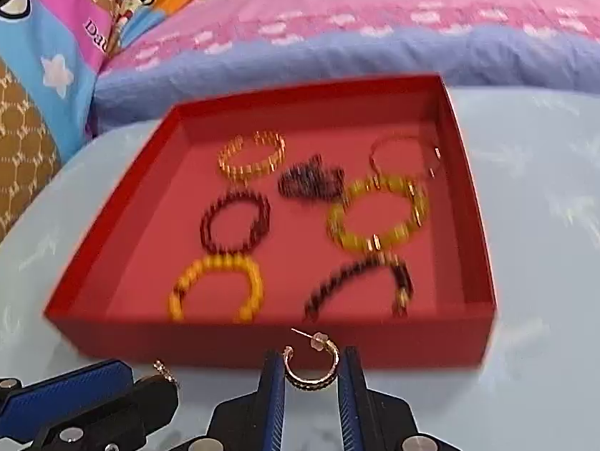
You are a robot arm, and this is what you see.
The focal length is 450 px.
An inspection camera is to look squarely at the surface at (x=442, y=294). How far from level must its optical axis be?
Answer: 88°.
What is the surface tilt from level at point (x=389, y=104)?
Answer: 87°.
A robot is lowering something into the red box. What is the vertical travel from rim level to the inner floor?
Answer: 4.9 cm.
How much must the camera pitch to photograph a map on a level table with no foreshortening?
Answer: 49°.
